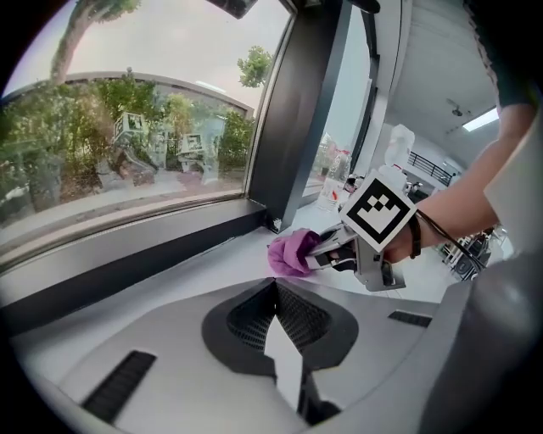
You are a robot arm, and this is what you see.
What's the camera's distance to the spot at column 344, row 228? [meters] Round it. 0.16 meters
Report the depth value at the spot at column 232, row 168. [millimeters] 276 millimeters
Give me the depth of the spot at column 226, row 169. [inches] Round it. 11 inches
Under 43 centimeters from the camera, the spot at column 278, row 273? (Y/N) Y
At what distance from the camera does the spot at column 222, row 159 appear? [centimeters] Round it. 25 centimeters
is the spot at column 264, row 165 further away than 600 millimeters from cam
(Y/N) N
